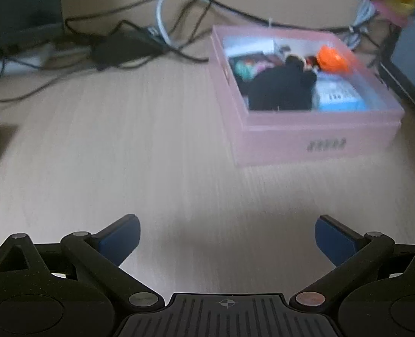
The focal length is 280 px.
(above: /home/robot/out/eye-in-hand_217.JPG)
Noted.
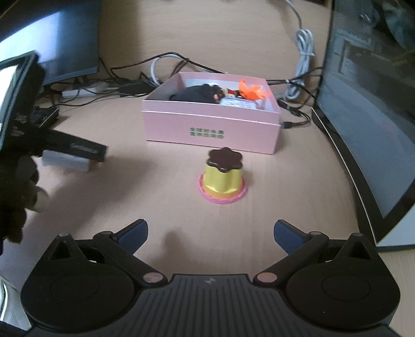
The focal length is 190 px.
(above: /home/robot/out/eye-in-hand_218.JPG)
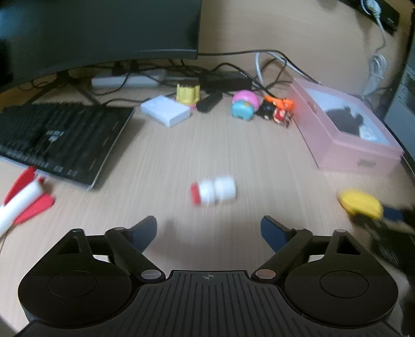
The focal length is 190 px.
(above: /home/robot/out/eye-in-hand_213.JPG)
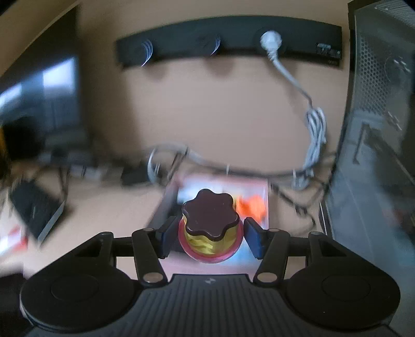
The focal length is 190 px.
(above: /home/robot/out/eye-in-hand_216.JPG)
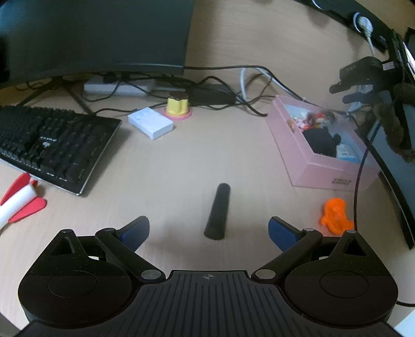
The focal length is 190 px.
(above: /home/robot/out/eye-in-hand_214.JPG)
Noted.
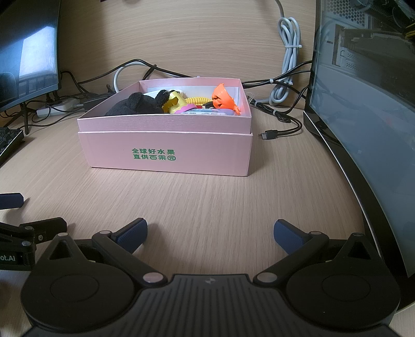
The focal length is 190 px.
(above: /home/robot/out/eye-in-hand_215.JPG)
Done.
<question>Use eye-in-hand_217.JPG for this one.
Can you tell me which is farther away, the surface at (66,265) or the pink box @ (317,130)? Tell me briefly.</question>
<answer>The farther one is the pink box @ (317,130).</answer>
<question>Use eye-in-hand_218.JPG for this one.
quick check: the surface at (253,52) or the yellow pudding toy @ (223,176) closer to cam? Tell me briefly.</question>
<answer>Looks like the yellow pudding toy @ (223,176).</answer>
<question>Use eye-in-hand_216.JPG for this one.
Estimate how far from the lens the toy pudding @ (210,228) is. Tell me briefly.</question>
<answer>The depth is 11.3 cm.</answer>
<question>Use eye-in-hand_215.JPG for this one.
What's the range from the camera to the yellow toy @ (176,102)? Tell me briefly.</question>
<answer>Roughly 25.2 cm.</answer>
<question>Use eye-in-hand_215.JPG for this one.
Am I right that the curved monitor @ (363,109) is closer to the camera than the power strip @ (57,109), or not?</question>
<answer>Yes</answer>
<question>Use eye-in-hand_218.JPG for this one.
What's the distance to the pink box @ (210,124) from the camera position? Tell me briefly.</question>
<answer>Roughly 26.2 cm from the viewpoint.</answer>
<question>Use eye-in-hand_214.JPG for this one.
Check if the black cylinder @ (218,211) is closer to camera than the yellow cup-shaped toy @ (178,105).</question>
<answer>Yes</answer>
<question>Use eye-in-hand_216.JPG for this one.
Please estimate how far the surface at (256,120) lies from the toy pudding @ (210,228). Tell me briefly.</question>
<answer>Around 33.2 cm.</answer>
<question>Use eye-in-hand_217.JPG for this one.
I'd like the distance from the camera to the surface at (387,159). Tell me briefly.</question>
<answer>30.5 cm from the camera.</answer>
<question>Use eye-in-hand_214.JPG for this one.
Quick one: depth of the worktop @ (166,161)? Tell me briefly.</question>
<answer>28.6 cm or so.</answer>
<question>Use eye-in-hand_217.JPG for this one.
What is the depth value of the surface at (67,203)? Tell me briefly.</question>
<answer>Maybe 25.1 cm.</answer>
